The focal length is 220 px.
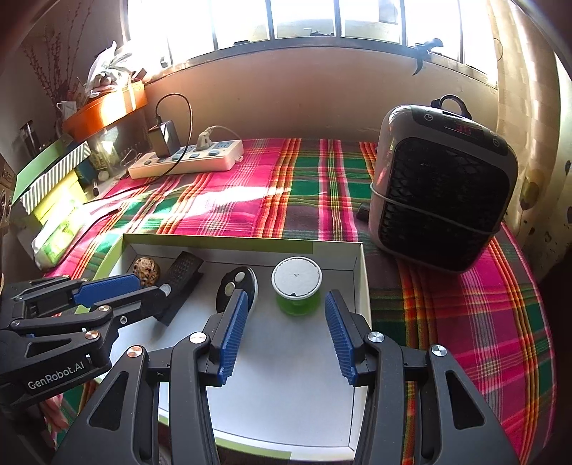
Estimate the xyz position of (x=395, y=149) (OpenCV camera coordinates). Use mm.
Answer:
(76, -61, 127)

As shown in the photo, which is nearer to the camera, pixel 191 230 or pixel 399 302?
pixel 399 302

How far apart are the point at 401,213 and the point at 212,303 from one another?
0.551 ft

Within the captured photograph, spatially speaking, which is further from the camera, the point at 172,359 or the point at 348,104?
the point at 348,104

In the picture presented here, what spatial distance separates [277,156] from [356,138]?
0.686 ft

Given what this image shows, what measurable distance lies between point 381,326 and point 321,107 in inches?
17.21

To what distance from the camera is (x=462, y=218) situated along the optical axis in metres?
0.12

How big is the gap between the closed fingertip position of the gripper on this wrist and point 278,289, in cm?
1.5

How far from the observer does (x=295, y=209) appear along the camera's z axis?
0.25 metres

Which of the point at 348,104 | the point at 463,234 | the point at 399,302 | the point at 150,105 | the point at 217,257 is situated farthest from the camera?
the point at 150,105

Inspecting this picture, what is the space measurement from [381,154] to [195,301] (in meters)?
0.19

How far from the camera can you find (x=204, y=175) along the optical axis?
33.2cm

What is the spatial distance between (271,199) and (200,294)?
14.5 cm

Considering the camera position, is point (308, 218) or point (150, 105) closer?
point (308, 218)

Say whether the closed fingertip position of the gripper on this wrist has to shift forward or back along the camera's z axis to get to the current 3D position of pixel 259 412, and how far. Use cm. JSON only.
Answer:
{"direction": "back", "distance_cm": 1.8}

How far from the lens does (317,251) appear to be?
0.17 meters

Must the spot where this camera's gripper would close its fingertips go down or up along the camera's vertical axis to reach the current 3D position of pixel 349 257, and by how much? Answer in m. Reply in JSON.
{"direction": "up", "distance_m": 0.023}

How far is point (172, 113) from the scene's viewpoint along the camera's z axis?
0.46 m

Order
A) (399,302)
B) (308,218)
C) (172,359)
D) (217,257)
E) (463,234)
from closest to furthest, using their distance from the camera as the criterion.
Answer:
(172,359)
(463,234)
(399,302)
(217,257)
(308,218)

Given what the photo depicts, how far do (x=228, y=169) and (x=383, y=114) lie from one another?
1.120 feet

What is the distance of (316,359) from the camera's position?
135 mm

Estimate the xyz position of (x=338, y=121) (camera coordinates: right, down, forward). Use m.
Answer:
(0.118, -0.257, 0.420)

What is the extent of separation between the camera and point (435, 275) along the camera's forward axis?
169 millimetres

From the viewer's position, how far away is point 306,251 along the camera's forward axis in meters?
0.17

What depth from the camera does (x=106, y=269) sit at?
0.17 m

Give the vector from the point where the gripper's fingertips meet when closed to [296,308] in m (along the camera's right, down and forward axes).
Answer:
(0.008, 0.014, 0.027)

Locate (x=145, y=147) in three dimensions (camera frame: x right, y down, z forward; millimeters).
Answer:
(-402, -267, 506)
